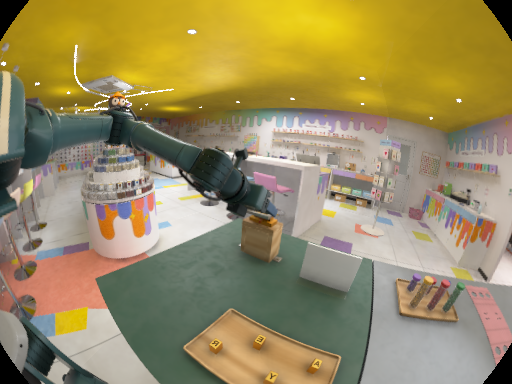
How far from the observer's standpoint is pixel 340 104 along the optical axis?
3.85 m

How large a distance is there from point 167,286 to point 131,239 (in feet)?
5.16

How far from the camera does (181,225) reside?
241.3 centimetres

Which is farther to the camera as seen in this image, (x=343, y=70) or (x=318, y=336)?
(x=343, y=70)

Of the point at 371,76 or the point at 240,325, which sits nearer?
the point at 240,325

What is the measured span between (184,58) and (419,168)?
19.477ft

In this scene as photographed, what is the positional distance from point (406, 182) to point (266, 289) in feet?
17.39

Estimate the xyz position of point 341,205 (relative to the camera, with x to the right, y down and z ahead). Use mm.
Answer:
(2132, 337, 4110)

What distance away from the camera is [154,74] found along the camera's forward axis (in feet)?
8.37

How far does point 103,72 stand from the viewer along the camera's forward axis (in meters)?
1.87

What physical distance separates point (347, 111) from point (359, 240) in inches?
148.34

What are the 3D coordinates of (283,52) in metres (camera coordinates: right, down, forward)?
(0.373, -1.891, 1.894)

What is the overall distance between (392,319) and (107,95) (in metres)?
5.99

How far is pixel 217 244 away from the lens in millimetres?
546

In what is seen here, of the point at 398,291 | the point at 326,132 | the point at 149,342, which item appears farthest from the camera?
the point at 326,132

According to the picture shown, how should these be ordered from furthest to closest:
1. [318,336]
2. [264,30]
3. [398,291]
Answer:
[264,30] → [398,291] → [318,336]

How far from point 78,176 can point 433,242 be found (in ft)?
35.44

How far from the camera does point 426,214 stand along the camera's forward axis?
3028 millimetres

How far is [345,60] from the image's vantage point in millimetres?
1745

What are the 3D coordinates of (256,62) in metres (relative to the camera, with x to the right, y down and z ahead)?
(0.008, -2.030, 2.298)

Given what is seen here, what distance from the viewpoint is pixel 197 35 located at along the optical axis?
1490 mm

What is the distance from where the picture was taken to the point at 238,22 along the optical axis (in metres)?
1.27
